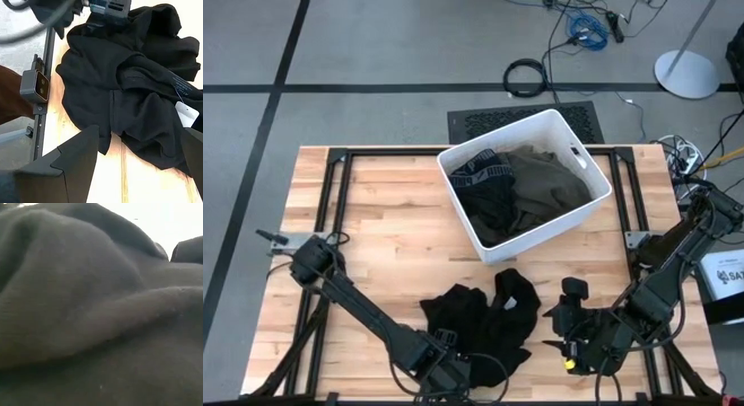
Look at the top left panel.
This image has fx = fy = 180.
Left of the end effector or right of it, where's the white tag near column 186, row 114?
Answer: right
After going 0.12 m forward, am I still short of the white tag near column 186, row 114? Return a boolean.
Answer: true
